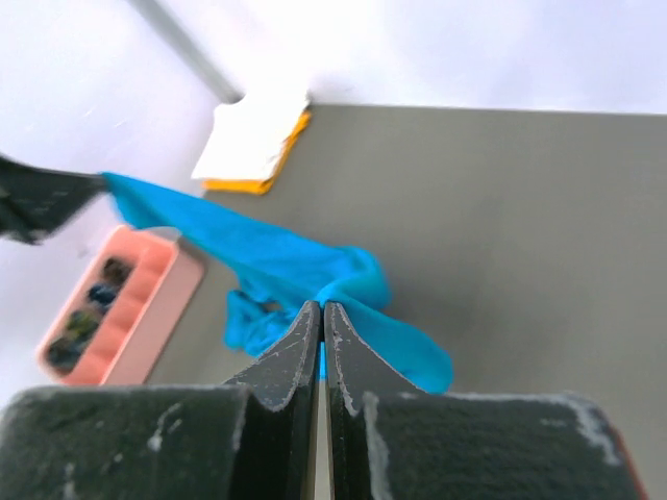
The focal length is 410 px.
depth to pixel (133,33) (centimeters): 77.8
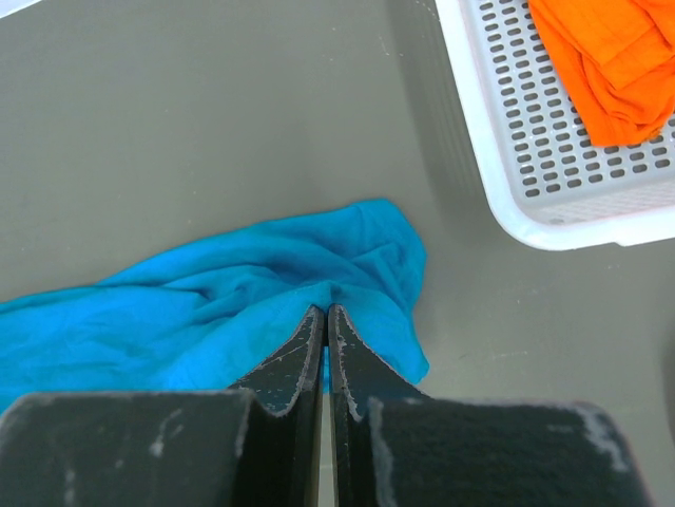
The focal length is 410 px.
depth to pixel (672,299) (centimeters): 31.0
